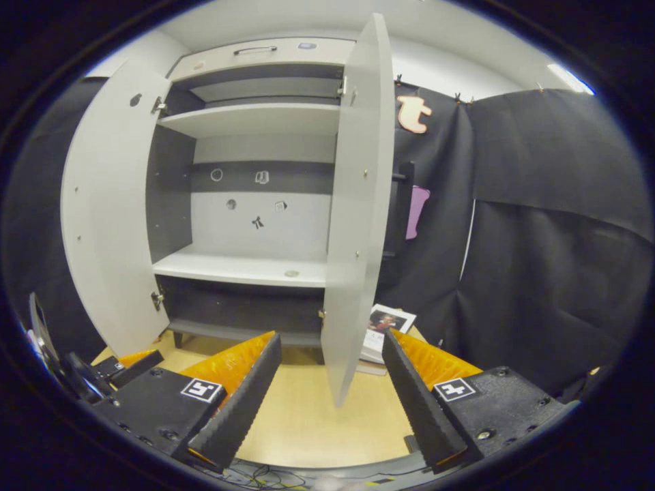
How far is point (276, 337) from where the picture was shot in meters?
0.136

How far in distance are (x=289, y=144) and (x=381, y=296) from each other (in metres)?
0.927

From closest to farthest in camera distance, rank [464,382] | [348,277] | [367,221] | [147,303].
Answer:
[464,382] < [367,221] < [348,277] < [147,303]

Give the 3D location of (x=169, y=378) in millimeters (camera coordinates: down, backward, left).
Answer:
(66, -59, 70)

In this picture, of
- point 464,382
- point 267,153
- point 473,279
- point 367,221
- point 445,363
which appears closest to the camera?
point 464,382

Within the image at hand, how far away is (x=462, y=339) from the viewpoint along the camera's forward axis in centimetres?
96.6

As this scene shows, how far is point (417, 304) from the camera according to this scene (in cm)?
112.7

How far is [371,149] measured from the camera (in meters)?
0.204

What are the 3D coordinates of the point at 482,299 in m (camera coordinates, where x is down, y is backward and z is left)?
(0.311, -0.885, -0.799)

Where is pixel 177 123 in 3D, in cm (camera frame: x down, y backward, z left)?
(-37.8, -38.7, 40.0)

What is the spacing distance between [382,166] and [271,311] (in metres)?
0.644

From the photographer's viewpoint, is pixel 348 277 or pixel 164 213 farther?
pixel 164 213

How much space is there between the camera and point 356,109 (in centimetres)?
26.3

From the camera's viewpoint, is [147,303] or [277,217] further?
[277,217]

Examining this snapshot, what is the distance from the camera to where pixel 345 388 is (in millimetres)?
298

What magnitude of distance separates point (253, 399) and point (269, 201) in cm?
66.2

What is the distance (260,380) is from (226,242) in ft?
2.254

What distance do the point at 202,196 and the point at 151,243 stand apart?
28.3 centimetres

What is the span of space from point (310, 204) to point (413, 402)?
662 mm

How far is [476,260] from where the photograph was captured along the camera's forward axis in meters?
0.956

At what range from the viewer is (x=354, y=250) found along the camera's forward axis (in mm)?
266

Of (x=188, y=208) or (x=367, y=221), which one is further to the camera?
(x=188, y=208)

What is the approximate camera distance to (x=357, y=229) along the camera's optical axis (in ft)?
0.832
